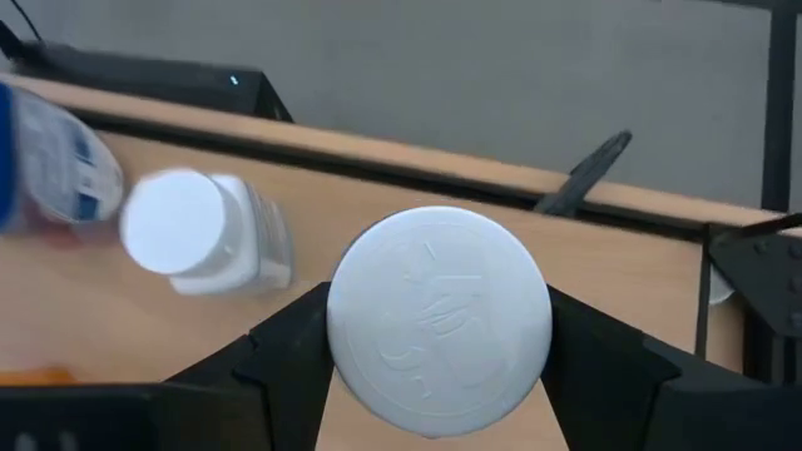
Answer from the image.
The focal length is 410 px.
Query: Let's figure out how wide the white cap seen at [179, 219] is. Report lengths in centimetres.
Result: I'd estimate 4.2 centimetres.
